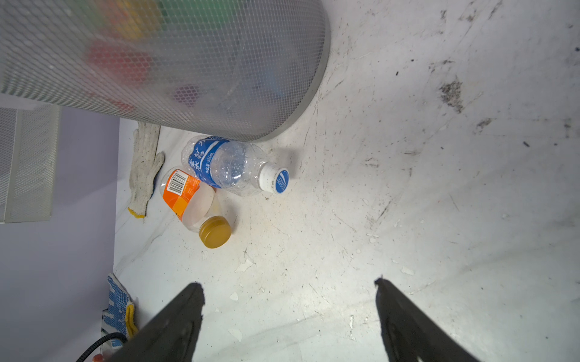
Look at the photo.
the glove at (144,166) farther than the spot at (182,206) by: 14.0cm
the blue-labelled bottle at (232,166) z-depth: 23.9cm
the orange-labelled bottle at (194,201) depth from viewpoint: 30.8cm
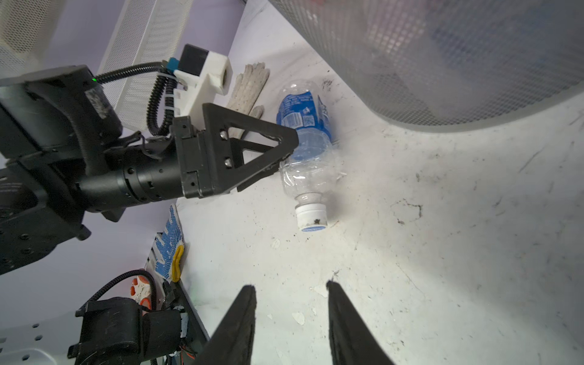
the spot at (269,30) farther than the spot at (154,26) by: 7.2cm
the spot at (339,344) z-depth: 7.4cm
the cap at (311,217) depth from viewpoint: 20.6cm
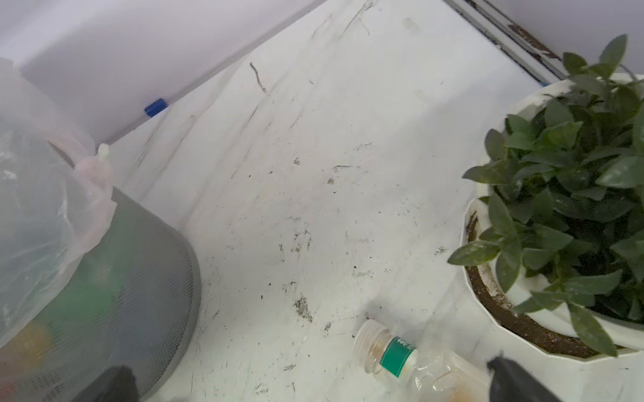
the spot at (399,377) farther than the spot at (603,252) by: 10.5cm
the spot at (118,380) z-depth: 9.0cm
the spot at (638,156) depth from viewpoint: 17.2cm
